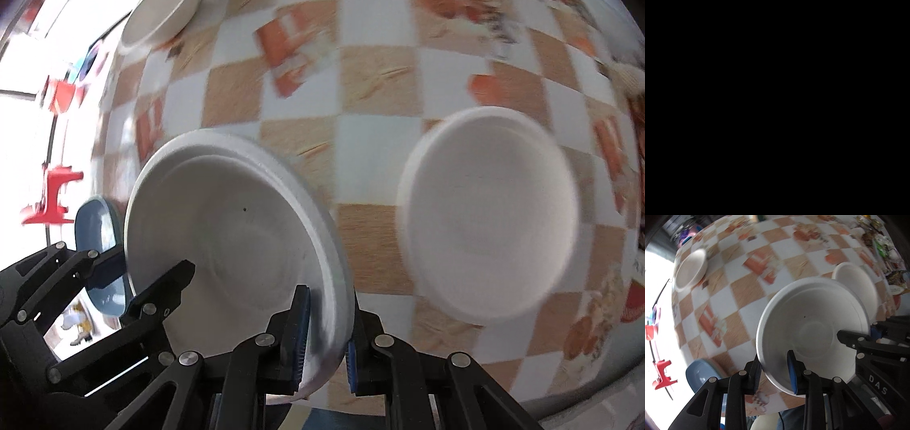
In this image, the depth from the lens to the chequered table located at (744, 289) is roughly 19.7 cm.
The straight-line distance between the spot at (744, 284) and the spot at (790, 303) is 14.0 cm.
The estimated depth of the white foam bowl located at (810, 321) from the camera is 12.7 cm.
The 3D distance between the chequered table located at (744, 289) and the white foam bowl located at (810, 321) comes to 14.9 cm.
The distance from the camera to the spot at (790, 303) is 10.6 cm.
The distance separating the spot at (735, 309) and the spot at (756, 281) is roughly 7.3 cm.
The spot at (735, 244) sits 19.7 cm from the camera.
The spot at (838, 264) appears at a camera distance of 18.2 cm.
